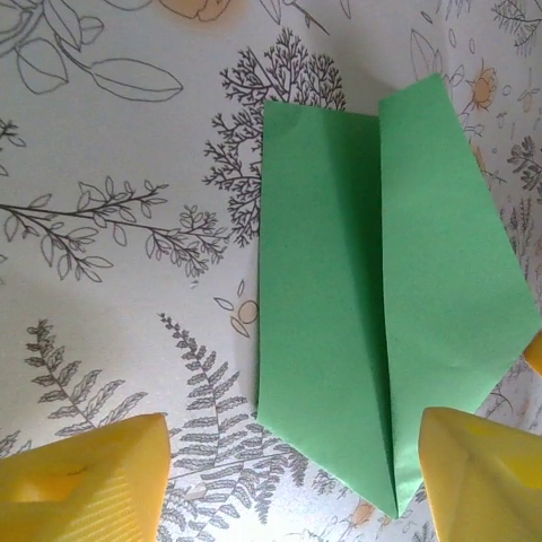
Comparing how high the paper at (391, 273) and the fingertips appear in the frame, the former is higher.
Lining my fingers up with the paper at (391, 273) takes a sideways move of 3 cm right.
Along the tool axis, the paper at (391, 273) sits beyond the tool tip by 7 cm.
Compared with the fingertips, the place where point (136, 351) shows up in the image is higher.
